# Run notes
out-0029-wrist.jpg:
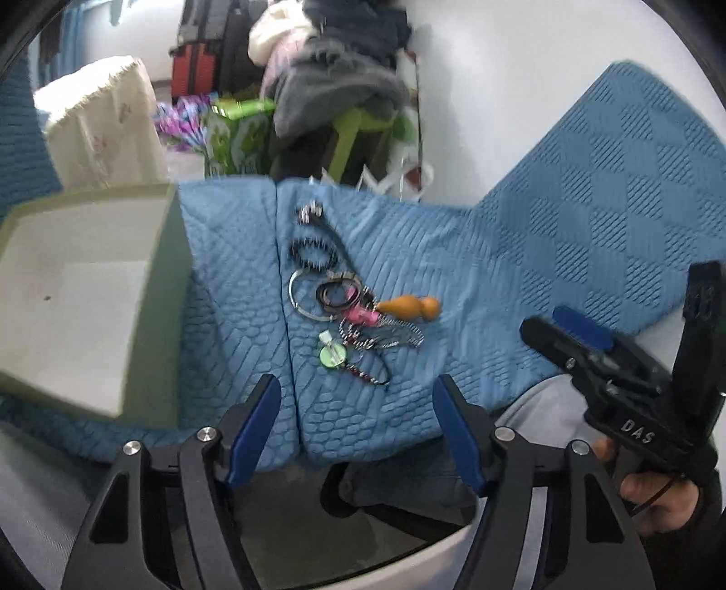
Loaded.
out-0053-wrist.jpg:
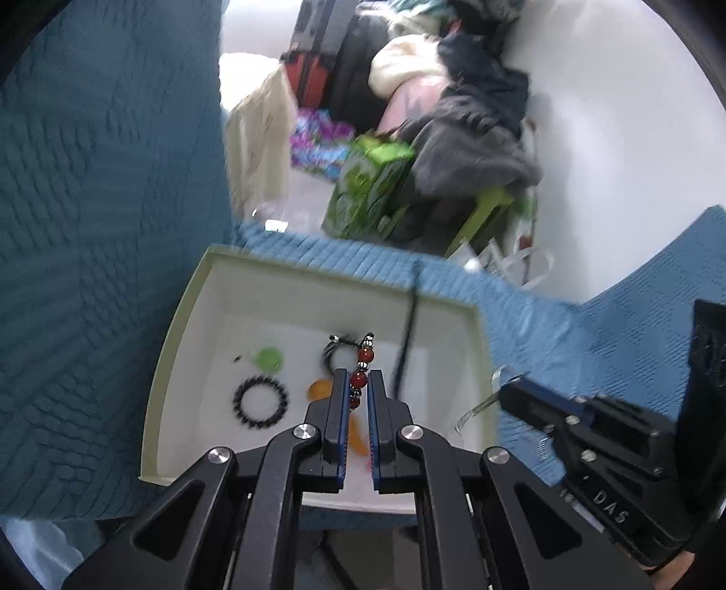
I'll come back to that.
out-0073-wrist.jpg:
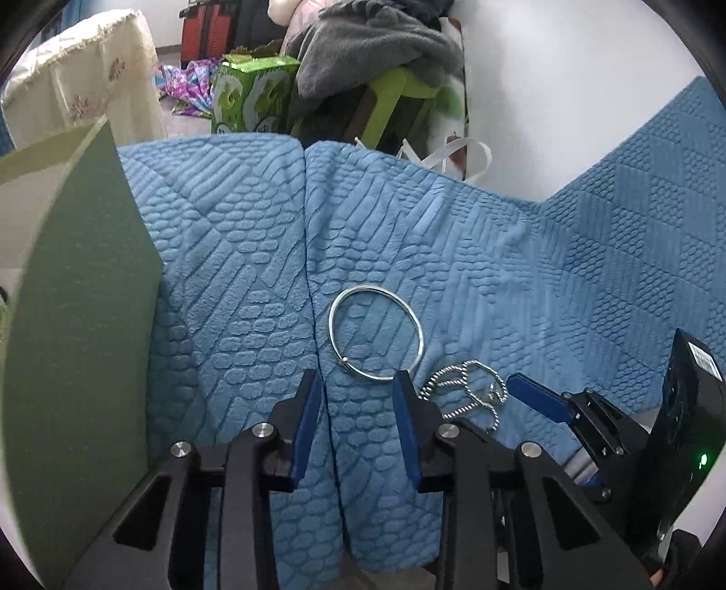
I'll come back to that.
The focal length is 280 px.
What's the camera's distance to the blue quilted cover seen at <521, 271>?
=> Roughly 11.2 inches.
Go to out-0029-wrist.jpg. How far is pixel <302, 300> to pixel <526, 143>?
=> Roughly 21.5 inches.
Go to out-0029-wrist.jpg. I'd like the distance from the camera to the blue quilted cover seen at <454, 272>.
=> Roughly 16.0 inches.
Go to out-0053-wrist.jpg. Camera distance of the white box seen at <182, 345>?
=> Roughly 6.9 inches.
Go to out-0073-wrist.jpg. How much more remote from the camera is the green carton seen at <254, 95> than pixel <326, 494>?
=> Roughly 13.8 inches.
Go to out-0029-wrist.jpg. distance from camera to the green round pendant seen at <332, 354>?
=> Roughly 10.2 inches.
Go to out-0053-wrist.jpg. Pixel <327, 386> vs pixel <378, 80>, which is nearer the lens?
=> Pixel <327, 386>.
